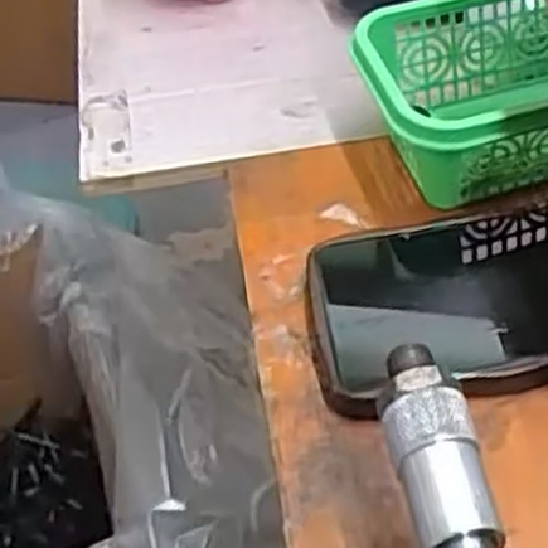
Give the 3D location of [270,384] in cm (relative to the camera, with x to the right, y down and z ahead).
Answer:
(0.0, 3.9, 36.8)

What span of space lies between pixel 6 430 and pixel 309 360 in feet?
2.043

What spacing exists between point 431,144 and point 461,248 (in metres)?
0.067

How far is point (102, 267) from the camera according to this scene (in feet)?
2.625

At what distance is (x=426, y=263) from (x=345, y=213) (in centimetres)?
4.2

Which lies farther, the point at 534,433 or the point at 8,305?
the point at 8,305

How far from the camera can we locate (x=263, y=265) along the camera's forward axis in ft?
1.330

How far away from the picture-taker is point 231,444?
0.591 meters

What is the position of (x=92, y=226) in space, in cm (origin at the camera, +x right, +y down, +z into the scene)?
(-14.3, -4.0, 82.4)

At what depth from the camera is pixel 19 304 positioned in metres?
0.835

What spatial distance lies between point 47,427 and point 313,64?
0.555 metres

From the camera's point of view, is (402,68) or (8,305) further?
(8,305)

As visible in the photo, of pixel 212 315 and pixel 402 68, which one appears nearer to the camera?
pixel 402 68

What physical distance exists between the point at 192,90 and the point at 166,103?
16 mm

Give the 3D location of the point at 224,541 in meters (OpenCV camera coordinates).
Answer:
(-0.026, 0.155, 0.622)

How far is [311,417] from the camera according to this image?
0.357m

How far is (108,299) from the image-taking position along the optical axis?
30.21 inches

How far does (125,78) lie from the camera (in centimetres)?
51.0

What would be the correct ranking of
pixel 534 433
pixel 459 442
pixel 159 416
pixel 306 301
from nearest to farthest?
1. pixel 459 442
2. pixel 534 433
3. pixel 306 301
4. pixel 159 416

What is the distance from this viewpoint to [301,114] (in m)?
0.480

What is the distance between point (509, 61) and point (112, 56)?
0.678 feet

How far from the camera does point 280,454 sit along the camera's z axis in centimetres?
35.0

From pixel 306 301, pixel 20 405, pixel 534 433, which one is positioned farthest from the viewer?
pixel 20 405
